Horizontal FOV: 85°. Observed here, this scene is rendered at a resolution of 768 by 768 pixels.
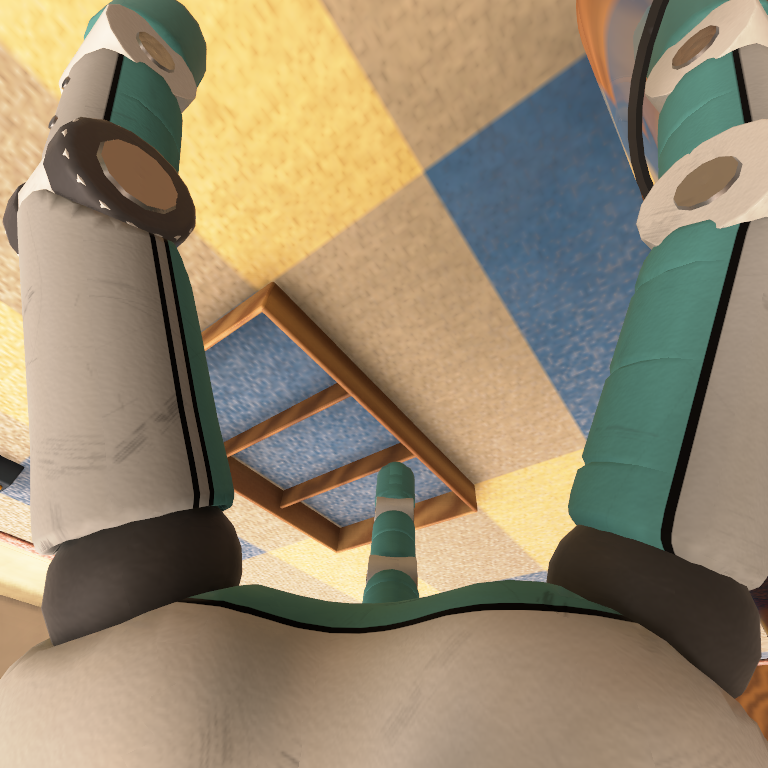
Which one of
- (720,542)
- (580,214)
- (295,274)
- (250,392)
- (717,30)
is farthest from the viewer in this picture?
(250,392)

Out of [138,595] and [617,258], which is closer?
[138,595]

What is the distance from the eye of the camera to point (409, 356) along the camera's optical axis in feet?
0.801

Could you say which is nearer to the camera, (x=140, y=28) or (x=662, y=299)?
(x=662, y=299)

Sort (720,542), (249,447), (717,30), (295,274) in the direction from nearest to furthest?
(720,542), (717,30), (295,274), (249,447)

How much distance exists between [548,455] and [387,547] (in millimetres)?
185

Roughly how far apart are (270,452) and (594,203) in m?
0.255

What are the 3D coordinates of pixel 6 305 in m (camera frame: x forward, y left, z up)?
(0.232, 0.208, 0.043)

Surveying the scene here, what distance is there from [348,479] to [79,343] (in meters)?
0.274

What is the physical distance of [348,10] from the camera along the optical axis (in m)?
0.141

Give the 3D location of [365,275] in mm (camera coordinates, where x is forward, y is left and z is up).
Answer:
(209, 9, 54)

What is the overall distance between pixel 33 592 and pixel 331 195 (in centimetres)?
373.4

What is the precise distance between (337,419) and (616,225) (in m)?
0.192

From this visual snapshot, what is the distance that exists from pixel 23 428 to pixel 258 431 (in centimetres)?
18.0

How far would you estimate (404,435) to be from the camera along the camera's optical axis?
10.45 inches

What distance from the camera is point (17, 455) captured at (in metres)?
0.332

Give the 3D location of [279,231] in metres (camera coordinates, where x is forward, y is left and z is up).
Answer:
(0.196, 0.049, 0.071)

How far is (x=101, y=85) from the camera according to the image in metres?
0.062

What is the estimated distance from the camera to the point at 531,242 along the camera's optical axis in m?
0.194

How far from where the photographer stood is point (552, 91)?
154mm

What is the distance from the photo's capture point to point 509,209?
184 mm

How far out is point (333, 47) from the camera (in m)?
0.148
